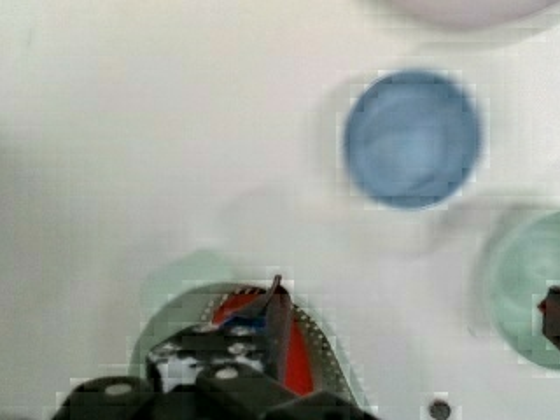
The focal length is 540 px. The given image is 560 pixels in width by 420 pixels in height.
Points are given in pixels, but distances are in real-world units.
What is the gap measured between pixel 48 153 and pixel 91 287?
4.47 inches

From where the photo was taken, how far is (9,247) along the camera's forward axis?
1.462 ft

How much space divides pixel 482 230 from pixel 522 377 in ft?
0.439

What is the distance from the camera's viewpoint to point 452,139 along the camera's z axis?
454 millimetres

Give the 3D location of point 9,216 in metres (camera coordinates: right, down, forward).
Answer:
(-0.215, 0.005, 0.443)

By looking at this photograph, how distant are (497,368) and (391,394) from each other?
0.315 ft

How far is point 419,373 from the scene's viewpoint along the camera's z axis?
46.6 cm

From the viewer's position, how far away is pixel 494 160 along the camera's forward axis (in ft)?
1.496

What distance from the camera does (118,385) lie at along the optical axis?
97 mm

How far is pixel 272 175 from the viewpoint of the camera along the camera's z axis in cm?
45.3

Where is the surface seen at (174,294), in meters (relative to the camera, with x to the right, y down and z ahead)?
(-0.088, 0.071, 0.455)

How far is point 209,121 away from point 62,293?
0.183m

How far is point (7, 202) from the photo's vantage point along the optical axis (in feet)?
1.449

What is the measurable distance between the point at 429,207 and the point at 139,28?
0.283 m

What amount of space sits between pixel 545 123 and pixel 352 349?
25.6 centimetres

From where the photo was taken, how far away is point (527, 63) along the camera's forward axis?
1.496ft

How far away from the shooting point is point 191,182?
45.0cm

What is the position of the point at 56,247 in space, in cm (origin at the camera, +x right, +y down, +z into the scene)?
(-18.0, 3.0, 44.8)
